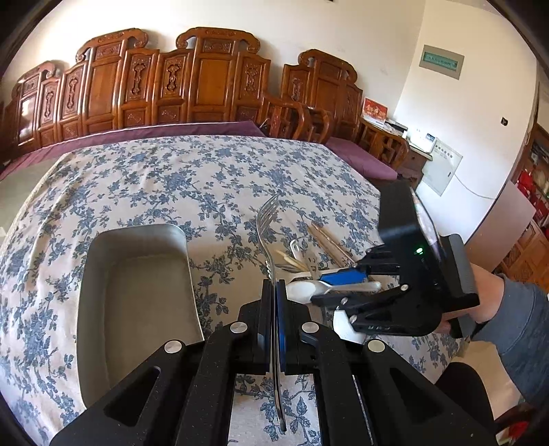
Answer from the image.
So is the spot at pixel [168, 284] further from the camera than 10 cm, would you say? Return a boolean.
true

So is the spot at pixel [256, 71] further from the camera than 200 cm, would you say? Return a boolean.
false

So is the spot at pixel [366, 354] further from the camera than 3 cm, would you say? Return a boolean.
true

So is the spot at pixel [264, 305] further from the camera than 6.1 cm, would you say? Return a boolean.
true

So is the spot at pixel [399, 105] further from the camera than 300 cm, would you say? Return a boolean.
false

